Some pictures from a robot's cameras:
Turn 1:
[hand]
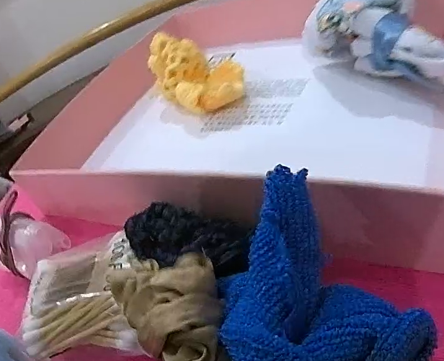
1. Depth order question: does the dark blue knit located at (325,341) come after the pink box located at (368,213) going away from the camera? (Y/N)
N
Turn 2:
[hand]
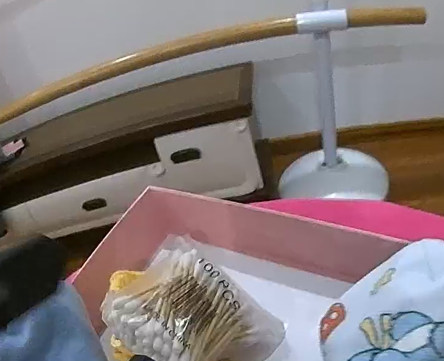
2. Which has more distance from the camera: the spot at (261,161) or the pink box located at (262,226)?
spot at (261,161)
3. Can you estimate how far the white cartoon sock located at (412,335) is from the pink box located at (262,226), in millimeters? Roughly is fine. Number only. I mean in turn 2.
140
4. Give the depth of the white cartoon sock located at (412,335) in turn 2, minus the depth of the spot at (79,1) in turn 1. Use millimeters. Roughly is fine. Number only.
-1337
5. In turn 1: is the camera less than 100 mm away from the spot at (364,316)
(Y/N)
Y
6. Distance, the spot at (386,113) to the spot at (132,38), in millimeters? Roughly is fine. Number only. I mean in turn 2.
1117
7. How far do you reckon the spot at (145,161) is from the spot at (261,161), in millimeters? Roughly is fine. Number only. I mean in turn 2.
426
